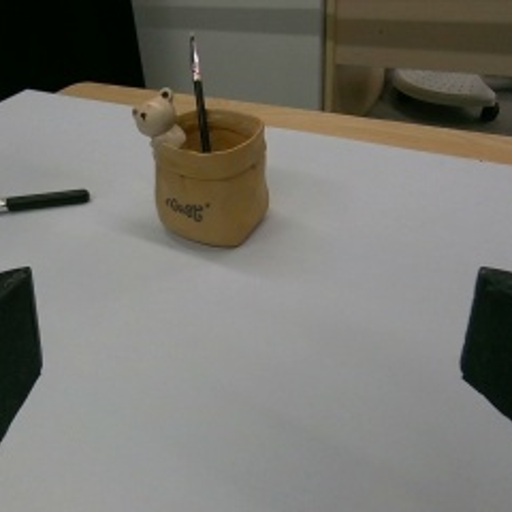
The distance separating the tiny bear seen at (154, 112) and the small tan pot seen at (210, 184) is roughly 5.8 centimeters.
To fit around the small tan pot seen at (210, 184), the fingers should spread 7.4 centimeters.
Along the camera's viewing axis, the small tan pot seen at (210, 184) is 30.1 centimeters out.
